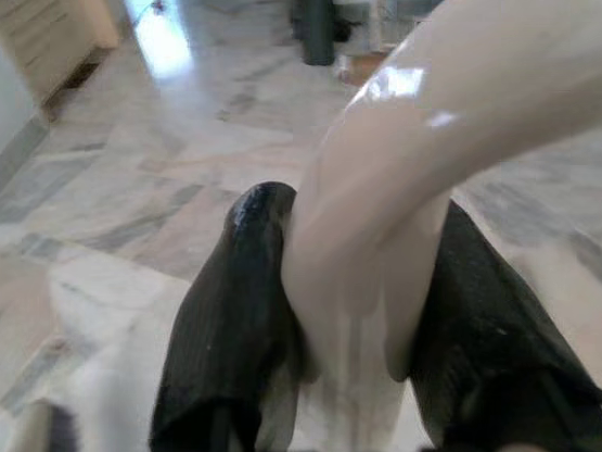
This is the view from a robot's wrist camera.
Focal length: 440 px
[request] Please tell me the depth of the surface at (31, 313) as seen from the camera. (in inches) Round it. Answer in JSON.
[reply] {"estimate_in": 38}
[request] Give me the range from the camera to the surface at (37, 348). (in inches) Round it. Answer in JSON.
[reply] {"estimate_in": 36}
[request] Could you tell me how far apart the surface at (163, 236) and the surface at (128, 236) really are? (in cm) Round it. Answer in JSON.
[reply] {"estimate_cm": 9}
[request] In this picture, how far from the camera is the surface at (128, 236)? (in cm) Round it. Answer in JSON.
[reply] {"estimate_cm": 112}
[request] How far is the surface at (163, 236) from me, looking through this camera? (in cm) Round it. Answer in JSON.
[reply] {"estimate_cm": 111}
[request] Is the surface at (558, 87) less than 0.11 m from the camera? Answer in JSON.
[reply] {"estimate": true}
